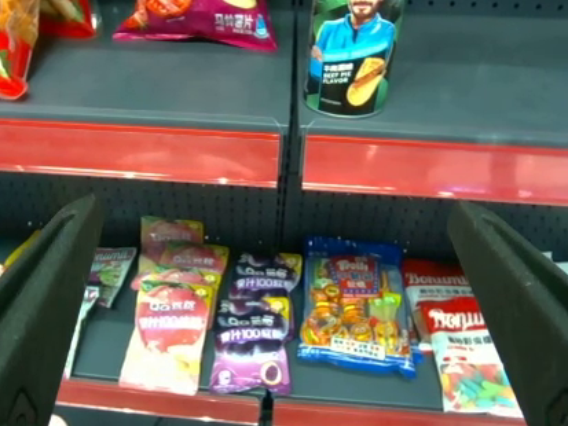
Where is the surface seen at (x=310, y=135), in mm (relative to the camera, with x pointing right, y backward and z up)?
(18, -336, 56)

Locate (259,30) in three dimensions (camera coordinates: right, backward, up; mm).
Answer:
(-26, -455, 180)

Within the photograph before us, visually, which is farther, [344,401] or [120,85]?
[344,401]

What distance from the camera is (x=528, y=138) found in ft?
1.126

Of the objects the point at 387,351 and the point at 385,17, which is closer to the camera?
the point at 385,17

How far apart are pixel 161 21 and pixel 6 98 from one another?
17.3 cm

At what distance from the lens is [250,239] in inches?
31.03

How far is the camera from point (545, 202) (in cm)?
35.1

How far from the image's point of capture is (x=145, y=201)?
75.3 cm

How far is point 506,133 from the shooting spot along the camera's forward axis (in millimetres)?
345

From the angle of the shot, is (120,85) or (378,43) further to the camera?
(120,85)

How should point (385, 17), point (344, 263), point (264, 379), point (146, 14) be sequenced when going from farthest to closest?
point (344, 263)
point (264, 379)
point (146, 14)
point (385, 17)

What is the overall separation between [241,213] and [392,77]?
398 mm

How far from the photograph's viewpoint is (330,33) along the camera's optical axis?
1.067 ft

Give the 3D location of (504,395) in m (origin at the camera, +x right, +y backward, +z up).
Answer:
(0.292, -0.622, -0.244)

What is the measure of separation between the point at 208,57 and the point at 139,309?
381 millimetres

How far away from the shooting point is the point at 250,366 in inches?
23.83

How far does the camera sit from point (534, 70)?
452mm

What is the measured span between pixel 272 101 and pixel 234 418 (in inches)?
16.98

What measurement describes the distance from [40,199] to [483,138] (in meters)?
0.708

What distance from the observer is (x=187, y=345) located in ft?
2.015

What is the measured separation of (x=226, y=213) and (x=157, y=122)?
435 millimetres

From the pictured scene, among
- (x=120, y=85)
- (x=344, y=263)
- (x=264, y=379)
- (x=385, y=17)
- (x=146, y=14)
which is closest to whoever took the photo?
(x=385, y=17)
